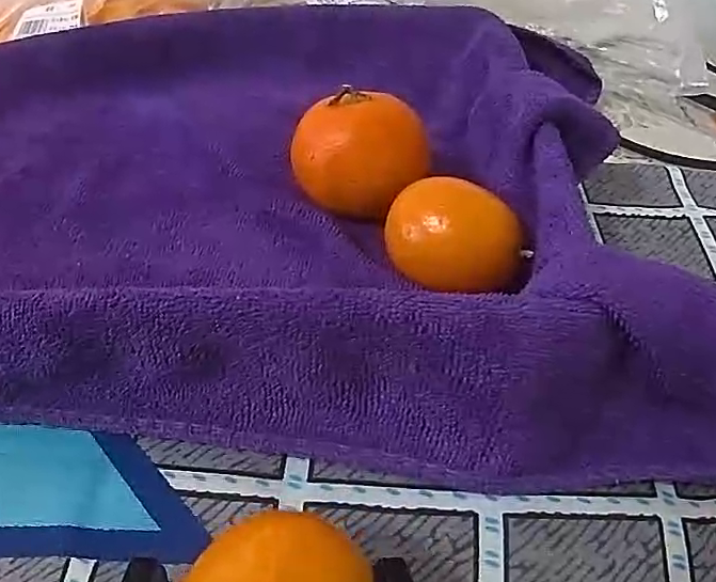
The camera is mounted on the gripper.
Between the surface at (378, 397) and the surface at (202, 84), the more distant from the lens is the surface at (202, 84).
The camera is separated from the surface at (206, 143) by 9.7 inches.
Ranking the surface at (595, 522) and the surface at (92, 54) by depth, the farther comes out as the surface at (92, 54).
